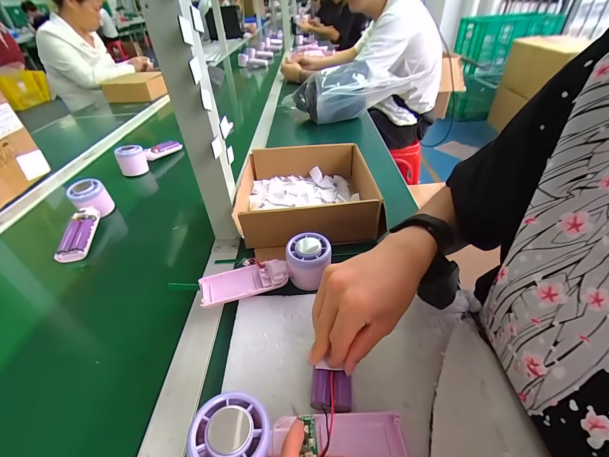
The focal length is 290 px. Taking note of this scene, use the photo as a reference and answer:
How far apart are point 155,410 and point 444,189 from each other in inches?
16.19

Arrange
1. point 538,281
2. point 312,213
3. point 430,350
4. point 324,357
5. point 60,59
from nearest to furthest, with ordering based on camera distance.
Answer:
point 538,281 → point 324,357 → point 430,350 → point 312,213 → point 60,59

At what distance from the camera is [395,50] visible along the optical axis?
1.103 metres

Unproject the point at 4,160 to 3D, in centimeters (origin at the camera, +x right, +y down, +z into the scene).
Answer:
(-59.8, -13.5, 57.7)

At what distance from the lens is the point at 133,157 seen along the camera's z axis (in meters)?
0.645

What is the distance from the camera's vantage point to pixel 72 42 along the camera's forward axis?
1.322 m

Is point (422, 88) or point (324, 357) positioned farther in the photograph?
point (422, 88)

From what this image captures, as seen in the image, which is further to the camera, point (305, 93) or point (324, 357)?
point (305, 93)

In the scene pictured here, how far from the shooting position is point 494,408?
0.245 metres

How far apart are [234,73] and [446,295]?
204.3cm

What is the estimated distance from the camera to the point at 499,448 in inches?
8.91

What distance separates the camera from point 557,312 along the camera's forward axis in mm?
215

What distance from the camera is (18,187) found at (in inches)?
23.48

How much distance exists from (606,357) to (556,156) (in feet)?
0.460

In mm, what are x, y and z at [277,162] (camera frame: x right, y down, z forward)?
(-53, -127, 556)

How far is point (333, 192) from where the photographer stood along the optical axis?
52.1 cm

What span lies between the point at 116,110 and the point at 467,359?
1.421 m

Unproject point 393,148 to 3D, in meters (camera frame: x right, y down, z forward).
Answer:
(0.425, -0.380, 1.377)

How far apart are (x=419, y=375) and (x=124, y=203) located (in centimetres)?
68.9

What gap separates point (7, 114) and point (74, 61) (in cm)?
98.2

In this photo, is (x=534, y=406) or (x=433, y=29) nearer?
(x=534, y=406)

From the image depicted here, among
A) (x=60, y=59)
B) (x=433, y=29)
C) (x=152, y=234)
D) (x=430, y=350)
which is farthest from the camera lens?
(x=60, y=59)

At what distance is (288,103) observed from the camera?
906mm
